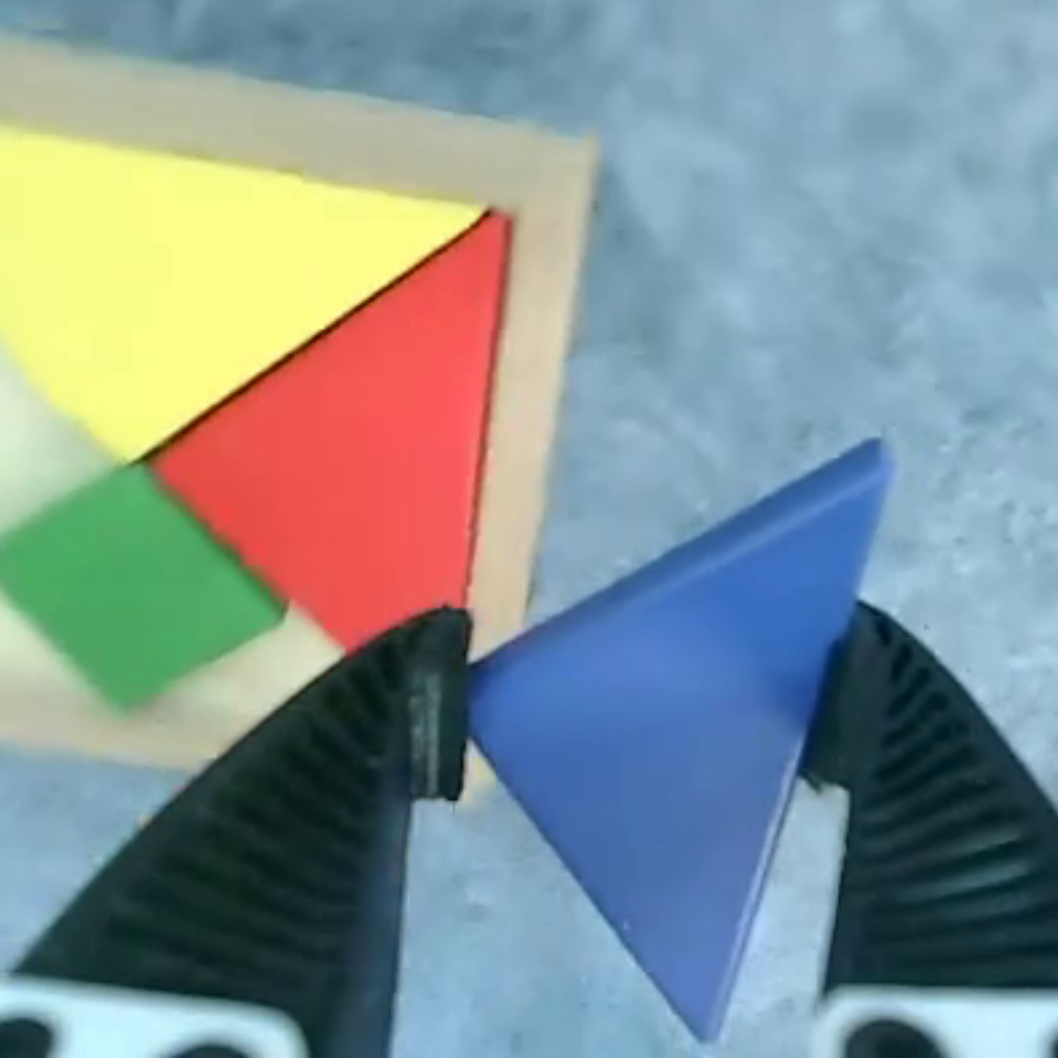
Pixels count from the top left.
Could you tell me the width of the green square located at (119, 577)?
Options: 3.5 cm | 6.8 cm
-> 3.5 cm
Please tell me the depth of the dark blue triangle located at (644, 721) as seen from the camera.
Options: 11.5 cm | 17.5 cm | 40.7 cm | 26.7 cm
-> 11.5 cm
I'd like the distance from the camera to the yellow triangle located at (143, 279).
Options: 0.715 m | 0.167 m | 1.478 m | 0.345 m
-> 0.167 m
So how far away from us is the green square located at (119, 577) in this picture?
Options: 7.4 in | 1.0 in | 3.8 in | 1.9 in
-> 7.4 in
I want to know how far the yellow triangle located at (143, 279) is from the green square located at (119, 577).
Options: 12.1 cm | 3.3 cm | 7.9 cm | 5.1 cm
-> 5.1 cm
